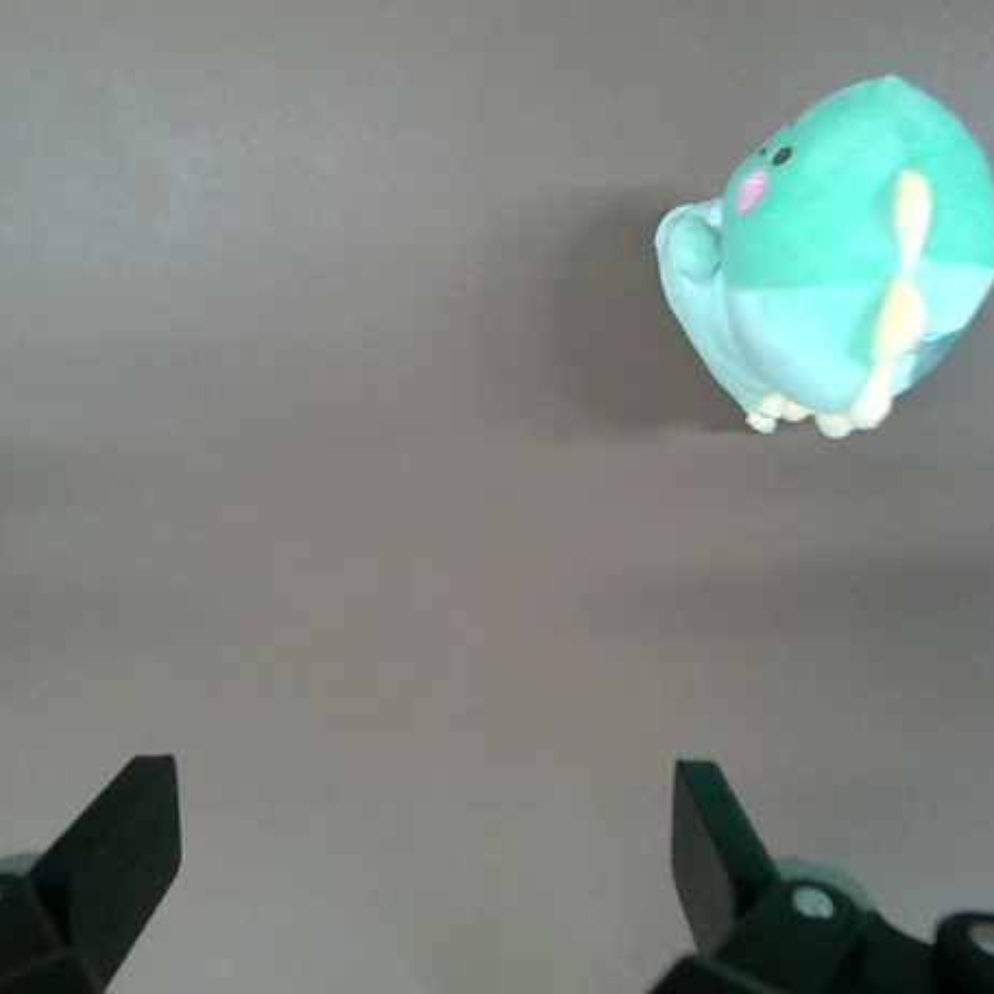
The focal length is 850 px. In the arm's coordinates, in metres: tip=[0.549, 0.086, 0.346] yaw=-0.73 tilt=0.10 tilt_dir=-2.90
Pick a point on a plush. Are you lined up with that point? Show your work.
Plush: pixel (842, 253)
Going straight down, the gripper lands at: (498, 457)
Gap right in the image: about 0.133 m
Gap up in the image: about 0.107 m
Image right, in the arm's axes = (cos(yaw), sin(yaw)) = (cos(-0.73), sin(-0.73)) = (0.745, -0.667)
Image up, in the arm's axes = (-sin(yaw), cos(yaw)) = (0.667, 0.745)
Move = gap right * image right + gap up * image up = 0.133 * (0.745, -0.667) + 0.107 * (0.667, 0.745) = (0.170, -0.009) m
Target = tip + move = (0.549, 0.086) + (0.170, -0.009) = (0.719, 0.077) m
Length of the move = sqrt(0.170^2 + (-0.009)^2) = 0.170 m
Lined up (within 0.02 m)? 0.170 >= 0.02, so no
